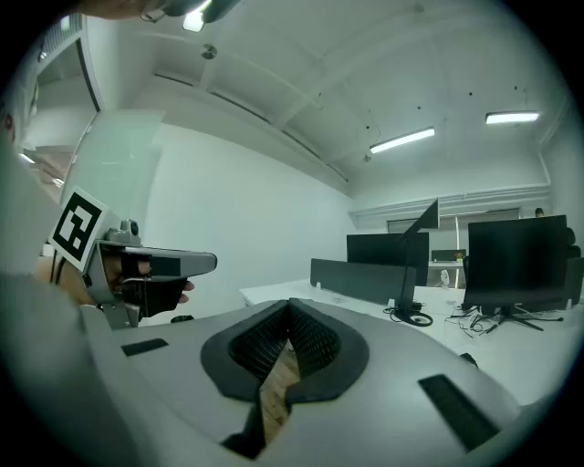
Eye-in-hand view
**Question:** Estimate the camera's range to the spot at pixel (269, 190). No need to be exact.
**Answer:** around 2.1 m

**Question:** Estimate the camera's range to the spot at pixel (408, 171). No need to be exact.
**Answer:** around 2.6 m

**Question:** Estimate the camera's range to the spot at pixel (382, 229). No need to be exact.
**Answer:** around 3.4 m

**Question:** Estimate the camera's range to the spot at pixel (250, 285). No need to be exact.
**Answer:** around 1.7 m

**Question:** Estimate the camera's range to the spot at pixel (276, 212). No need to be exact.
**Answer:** around 2.1 m

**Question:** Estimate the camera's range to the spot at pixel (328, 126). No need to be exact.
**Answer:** around 2.4 m

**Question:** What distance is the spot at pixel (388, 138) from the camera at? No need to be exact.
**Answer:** around 2.3 m

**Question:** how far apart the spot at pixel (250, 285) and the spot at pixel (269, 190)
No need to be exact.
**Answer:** around 1.4 m

